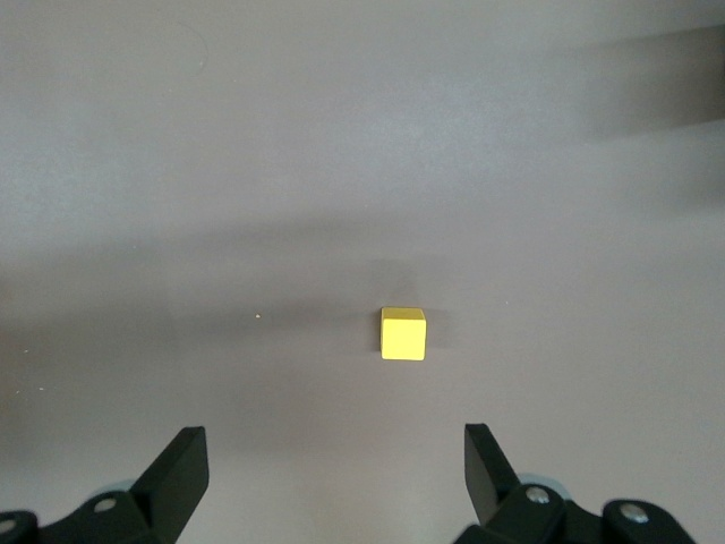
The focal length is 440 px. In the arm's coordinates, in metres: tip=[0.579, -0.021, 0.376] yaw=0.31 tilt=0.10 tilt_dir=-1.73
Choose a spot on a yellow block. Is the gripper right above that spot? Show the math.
Yellow block: at (403, 323)
Spot straight below the gripper: (366, 260)
Offset right in the image: about 0.043 m
Offset up in the image: about -0.067 m
Image right, in the arm's axes = (cos(yaw), sin(yaw)) = (cos(0.31), sin(0.31)) = (0.952, 0.305)
Image up, in the arm's axes = (-sin(yaw), cos(yaw)) = (-0.305, 0.952)
Move = offset right * image right + offset up * image up = 0.043 * (0.952, 0.305) + (-0.067) * (-0.305, 0.952) = (0.061, -0.051) m
Target = tip + move = (0.579, -0.021) + (0.061, -0.051) = (0.640, -0.072) m
Distance to move = sqrt(0.061^2 + (-0.051)^2) = 0.080 m
Lined up (within 0.02 m)? 0.080 >= 0.02, so no
